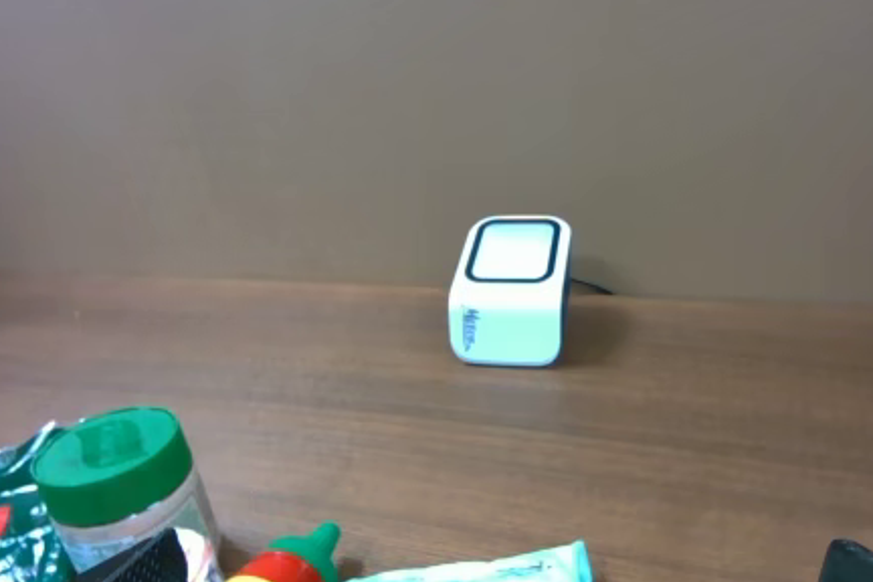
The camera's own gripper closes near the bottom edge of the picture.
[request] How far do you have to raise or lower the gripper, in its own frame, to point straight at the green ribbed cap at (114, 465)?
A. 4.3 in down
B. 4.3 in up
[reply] A.
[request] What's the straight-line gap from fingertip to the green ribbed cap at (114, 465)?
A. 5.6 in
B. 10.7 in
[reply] B.
